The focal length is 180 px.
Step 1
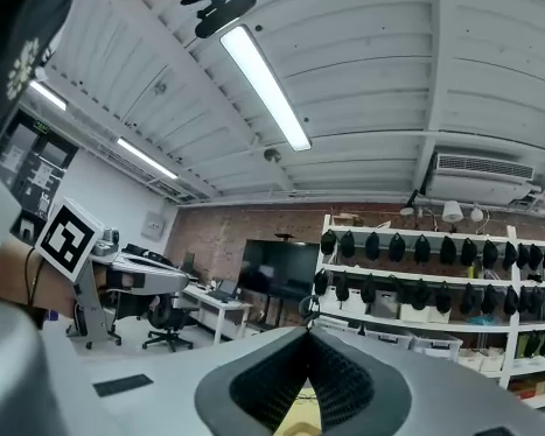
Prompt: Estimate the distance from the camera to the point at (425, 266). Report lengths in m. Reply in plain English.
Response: The camera is 1.55 m from the point at (425, 266).

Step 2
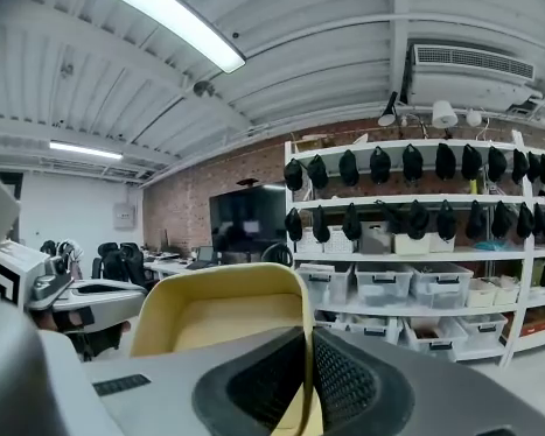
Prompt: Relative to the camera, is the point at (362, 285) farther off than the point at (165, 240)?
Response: No.

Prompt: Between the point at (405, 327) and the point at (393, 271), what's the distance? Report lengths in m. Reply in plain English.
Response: Roughly 0.46 m in a straight line.

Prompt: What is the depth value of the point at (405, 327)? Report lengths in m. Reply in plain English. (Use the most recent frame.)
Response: Close to 0.93 m.

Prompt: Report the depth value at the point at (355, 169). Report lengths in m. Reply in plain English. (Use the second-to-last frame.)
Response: Around 2.31 m.

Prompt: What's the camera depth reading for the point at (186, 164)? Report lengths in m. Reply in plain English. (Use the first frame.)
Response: The depth is 3.54 m.

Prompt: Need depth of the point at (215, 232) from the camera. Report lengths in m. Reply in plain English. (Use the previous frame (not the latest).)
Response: Roughly 3.90 m.

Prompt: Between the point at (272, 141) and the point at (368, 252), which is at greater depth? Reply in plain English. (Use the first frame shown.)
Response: I'd go with the point at (272, 141).

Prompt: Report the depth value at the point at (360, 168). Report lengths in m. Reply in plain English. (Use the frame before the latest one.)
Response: 2.25 m.

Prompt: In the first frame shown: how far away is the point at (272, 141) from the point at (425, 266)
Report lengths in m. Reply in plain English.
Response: Roughly 2.51 m in a straight line.

